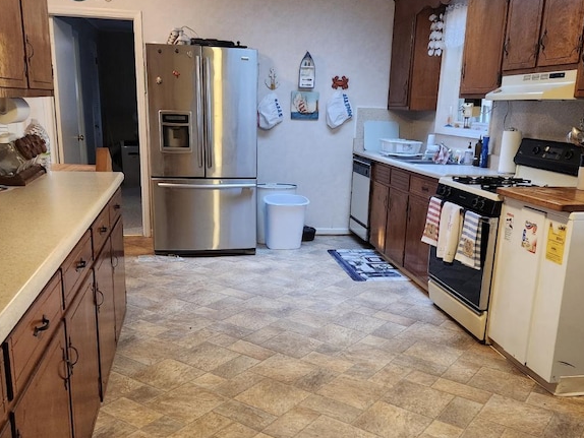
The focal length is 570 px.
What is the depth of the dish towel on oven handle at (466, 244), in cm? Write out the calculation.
Edge pixels: (477, 214), (466, 266)
Actual span ≈ 31.4 cm
Span in the image = √((477 − 466)² + (266 − 214)²) = 53 px
Depth = focal length × actual span ÷ span in the image = 570 × 31.4 ÷ 53 = 337.7 cm
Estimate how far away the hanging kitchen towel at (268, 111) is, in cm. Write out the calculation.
Edge pixels: (269, 92), (271, 129)
Actual span ≈ 36.4 cm
Span in the image = √((271 − 269)² + (129 − 92)²) = 37 px
Depth = focal length × actual span ÷ span in the image = 570 × 36.4 ÷ 37 = 560.8 cm
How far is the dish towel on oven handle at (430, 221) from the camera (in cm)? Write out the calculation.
Edge pixels: (438, 198), (428, 245)
Actual span ≈ 32.6 cm
Span in the image = √((438 − 428)² + (245 − 198)²) = 48 px
Depth = focal length × actual span ÷ span in the image = 570 × 32.6 ÷ 48 = 387.1 cm
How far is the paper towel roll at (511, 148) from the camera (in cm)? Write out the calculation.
Edge pixels: (512, 128), (506, 174)
Actual span ≈ 32.9 cm
Span in the image = √((512 − 506)² + (174 − 128)²) = 46 px
Depth = focal length × actual span ÷ span in the image = 570 × 32.9 ÷ 46 = 407.7 cm
